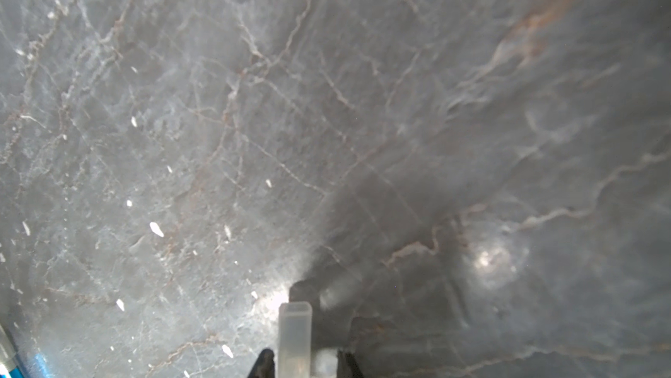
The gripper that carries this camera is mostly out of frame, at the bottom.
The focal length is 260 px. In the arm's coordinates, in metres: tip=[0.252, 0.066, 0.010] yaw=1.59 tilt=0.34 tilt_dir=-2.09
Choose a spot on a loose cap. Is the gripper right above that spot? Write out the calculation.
Loose cap: pixel (294, 343)
Going straight down, the gripper lands at: (312, 356)
Gap right in the image ≈ -0.007 m
Gap up in the image ≈ 0.004 m
Image right, in the arm's axes = (cos(yaw), sin(yaw)) = (cos(1.59), sin(1.59)) = (-0.019, 1.000)
Image up, in the arm's axes = (-sin(yaw), cos(yaw)) = (-1.000, -0.019)
Move = gap right × image right + gap up × image up = -0.007 × (-0.019, 1.000) + 0.004 × (-1.000, -0.019) = (-0.004, -0.007) m
New position = tip + move = (0.252, 0.066) + (-0.004, -0.007) = (0.248, 0.059) m
Distance to move = √((-0.004)² + (-0.007)²) = 0.008 m
Lined up (within 0.02 m)? 0.008 < 0.02, so yes
